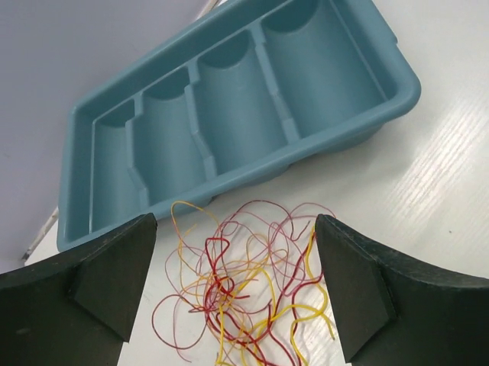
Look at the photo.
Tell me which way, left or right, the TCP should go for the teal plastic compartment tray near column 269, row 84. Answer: right
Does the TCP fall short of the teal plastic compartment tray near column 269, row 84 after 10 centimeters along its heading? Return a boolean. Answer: true
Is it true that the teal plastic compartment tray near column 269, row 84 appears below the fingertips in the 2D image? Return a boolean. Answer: false
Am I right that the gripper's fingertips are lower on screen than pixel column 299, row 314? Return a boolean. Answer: false
